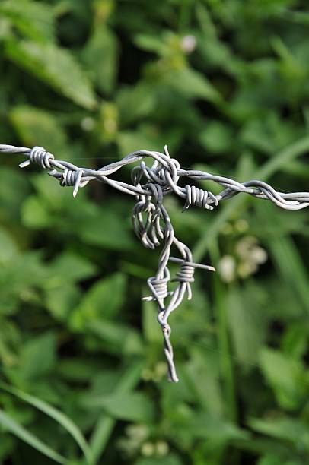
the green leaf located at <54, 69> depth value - 616 millimetres.
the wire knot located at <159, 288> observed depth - 385 millimetres.
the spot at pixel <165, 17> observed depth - 719 millimetres.
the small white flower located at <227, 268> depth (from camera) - 621 millimetres.
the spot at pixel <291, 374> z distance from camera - 566 millimetres.
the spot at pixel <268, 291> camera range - 644 millimetres.
